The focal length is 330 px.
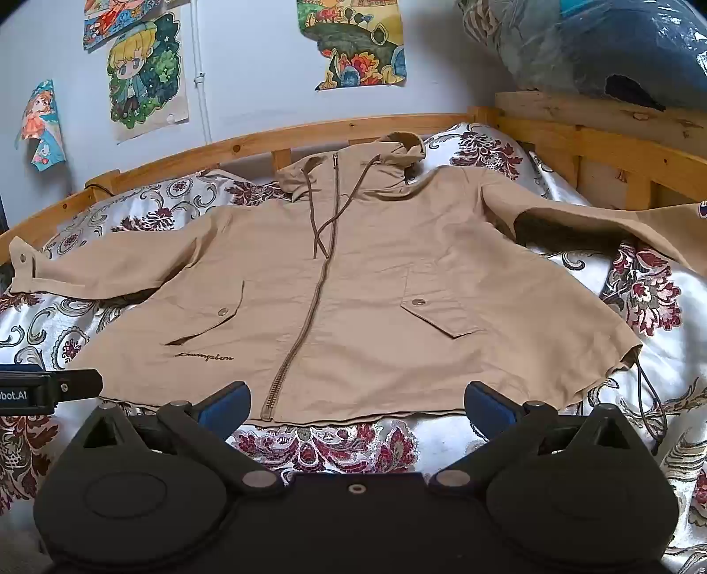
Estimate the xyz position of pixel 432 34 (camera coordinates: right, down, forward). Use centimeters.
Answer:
(19.4, -70.5, 62.7)

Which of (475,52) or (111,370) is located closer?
(111,370)

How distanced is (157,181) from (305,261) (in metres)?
0.560

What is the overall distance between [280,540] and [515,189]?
0.533m

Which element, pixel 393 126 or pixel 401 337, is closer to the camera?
pixel 401 337

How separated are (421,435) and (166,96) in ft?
3.172

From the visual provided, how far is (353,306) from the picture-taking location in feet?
1.261

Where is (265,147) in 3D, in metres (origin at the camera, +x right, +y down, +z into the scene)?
(-0.223, -0.382, 0.714)

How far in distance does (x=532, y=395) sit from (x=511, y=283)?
0.149 meters

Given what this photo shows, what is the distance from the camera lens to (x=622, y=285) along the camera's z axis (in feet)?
0.748

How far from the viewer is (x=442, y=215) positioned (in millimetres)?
507

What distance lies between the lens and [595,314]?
0.226 meters

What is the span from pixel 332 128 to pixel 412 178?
26.3cm

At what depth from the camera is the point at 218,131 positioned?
732 millimetres

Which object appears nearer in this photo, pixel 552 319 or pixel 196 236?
pixel 552 319

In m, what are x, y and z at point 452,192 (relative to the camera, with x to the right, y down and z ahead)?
(0.161, -0.194, 0.528)

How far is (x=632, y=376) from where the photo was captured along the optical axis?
183 mm

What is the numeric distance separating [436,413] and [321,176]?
1.699ft

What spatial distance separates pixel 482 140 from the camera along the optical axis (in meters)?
0.579

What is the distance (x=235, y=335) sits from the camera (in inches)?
13.99

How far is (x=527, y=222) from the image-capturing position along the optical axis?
0.338 m

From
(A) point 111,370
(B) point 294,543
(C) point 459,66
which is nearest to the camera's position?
(B) point 294,543

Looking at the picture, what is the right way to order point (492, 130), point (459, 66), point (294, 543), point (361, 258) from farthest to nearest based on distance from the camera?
point (459, 66), point (492, 130), point (361, 258), point (294, 543)
